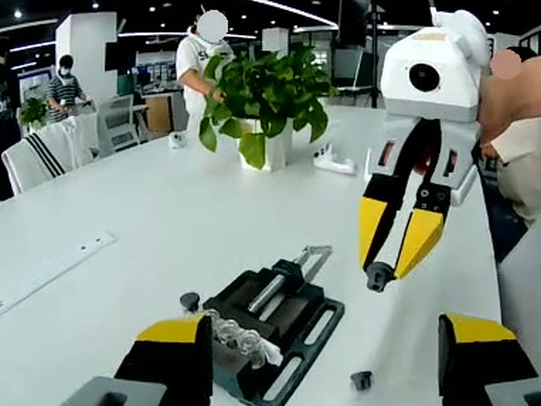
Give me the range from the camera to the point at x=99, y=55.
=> about 4254mm
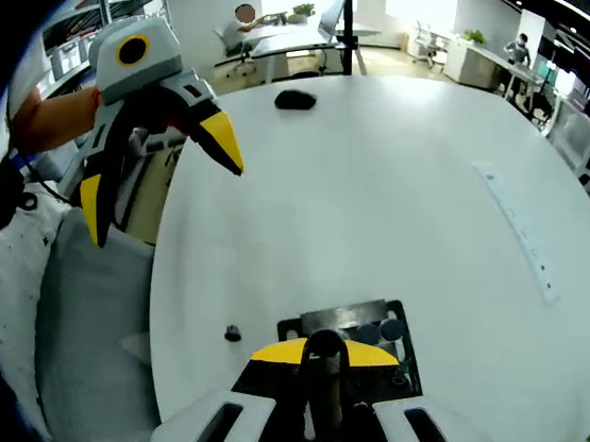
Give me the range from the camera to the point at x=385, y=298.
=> about 221mm
